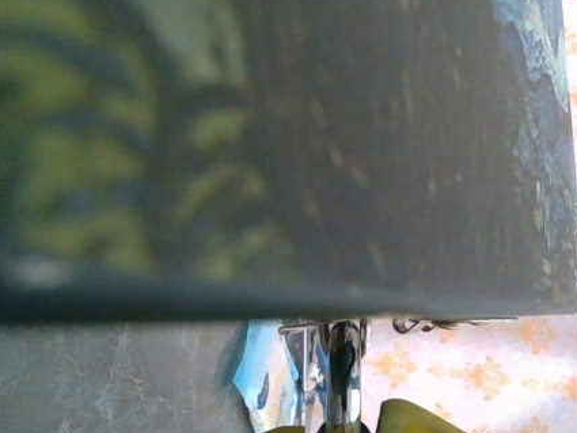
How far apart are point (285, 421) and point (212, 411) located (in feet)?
0.407

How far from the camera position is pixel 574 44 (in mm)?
518

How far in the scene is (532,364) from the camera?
2.219 feet

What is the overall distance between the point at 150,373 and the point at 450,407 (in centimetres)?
56.4

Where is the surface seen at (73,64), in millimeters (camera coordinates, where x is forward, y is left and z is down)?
(34, 13, -9)

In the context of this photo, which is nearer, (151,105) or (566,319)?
(151,105)

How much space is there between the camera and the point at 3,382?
0.446 feet

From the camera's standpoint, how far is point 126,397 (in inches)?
7.70

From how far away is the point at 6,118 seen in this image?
1.28 inches

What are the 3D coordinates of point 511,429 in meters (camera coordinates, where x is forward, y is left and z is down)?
(0.647, -0.285, 0.274)

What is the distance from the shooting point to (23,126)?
0.033 metres

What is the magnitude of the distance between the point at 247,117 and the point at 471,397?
28.32 inches

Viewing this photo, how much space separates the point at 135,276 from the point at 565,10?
561mm

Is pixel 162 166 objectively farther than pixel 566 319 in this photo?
No

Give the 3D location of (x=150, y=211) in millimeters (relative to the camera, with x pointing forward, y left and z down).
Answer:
(36, 9, 0)

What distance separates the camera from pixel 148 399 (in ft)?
0.698

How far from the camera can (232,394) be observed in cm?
31.6

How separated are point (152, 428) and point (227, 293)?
0.201 m

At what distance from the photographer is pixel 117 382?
7.42 inches
